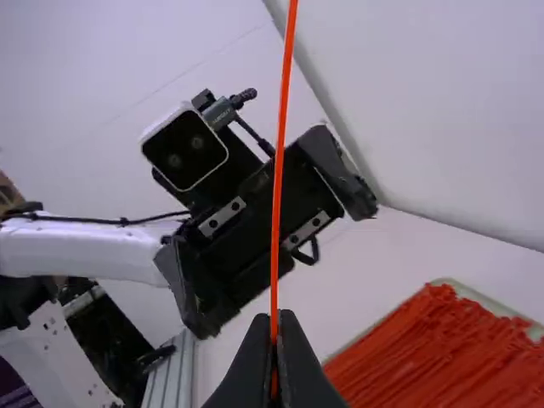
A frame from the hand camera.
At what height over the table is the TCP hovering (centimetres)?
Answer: 36.4
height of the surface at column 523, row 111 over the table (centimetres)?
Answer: 23.5
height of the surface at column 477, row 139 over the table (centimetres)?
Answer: 19.8
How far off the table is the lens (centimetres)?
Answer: 41.6
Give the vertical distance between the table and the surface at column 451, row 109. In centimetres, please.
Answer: 25.6
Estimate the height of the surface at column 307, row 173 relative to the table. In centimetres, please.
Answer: 36.8
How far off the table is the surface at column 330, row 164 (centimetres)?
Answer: 37.5
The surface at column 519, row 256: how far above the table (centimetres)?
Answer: 0.0
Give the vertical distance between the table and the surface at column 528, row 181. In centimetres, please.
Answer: 11.9
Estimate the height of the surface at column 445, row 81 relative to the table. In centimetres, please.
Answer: 30.5
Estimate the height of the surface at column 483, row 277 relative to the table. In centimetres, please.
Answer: 0.0
